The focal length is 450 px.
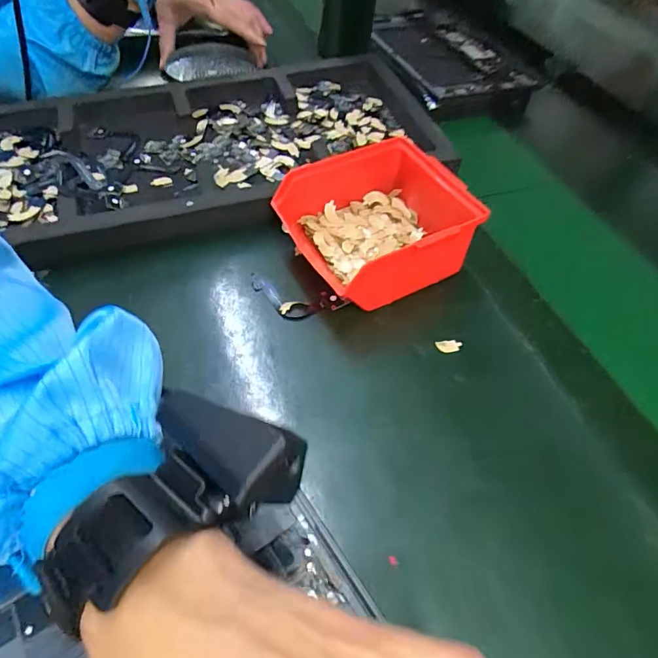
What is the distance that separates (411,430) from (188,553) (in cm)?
17.8

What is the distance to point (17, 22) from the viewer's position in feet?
1.43

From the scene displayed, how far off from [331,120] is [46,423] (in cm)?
41.4

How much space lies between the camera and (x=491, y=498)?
11.21 inches

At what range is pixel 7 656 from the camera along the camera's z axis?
0.682ft

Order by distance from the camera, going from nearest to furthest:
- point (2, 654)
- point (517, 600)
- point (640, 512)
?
point (2, 654)
point (517, 600)
point (640, 512)

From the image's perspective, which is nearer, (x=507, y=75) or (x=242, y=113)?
(x=242, y=113)

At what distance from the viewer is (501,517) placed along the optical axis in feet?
0.91

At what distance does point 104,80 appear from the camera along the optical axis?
1.649 feet

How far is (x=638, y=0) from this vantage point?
0.90 meters

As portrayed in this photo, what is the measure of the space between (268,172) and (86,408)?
0.32 metres

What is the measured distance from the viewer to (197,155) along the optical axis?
0.46 m

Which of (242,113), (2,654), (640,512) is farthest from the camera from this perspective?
(242,113)

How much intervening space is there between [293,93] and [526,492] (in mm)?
457

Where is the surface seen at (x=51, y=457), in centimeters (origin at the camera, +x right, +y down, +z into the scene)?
(-10.8, 5.0, 17.7)

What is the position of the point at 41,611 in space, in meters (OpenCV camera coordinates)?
(-0.138, 0.135, 0.217)

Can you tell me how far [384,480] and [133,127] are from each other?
445mm

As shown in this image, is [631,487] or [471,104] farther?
[471,104]

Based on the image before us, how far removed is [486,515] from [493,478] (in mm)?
25

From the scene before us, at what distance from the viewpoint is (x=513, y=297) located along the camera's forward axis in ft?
1.24

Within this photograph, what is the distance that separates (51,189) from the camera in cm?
40.9

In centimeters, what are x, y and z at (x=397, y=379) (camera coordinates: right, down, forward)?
(5.0, 3.6, 32.8)

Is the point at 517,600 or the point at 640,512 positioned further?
the point at 640,512
